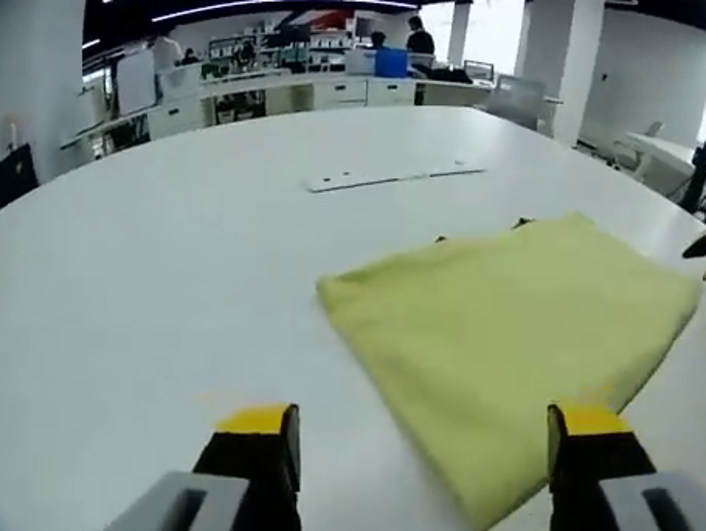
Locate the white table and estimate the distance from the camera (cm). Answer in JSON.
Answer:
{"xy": [141, 278], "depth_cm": 28.6}

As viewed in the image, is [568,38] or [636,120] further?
[636,120]

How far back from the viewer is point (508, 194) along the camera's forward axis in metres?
0.424

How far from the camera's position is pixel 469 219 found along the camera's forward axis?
36.0cm

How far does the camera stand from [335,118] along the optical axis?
2.647ft

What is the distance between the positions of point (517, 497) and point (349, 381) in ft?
0.397

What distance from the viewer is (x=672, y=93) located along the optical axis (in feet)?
7.604

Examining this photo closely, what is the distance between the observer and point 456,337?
21.4 centimetres

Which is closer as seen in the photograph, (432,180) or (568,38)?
(432,180)

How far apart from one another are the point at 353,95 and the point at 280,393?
236.0 cm

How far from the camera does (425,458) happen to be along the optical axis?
15.1cm

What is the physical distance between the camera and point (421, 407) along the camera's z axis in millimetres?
174

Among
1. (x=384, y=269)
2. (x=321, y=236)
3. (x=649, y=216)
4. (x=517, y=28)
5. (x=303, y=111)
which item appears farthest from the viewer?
(x=517, y=28)

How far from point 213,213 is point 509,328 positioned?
1.172ft

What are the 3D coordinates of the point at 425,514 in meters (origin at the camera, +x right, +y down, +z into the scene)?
(0.029, 0.124, 0.125)

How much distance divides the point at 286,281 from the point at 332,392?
0.379 feet

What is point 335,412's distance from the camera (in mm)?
179

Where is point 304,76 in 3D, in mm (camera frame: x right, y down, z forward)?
(-479, -1584, 2452)
